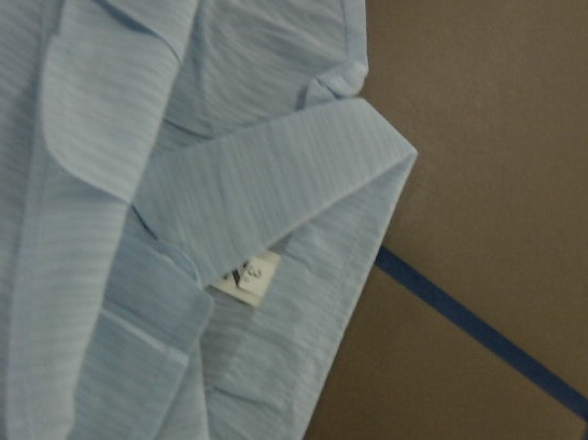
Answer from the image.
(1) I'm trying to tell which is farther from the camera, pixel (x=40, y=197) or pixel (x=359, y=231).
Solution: Pixel (x=359, y=231)
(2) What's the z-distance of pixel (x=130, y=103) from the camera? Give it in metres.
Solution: 0.212 m
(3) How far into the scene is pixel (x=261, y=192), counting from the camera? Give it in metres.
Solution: 0.219 m
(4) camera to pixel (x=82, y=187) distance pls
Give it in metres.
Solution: 0.201 m
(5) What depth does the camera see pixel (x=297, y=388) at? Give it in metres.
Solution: 0.213 m
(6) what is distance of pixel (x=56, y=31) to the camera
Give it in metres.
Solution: 0.208 m
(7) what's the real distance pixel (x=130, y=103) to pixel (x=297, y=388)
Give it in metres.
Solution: 0.140 m
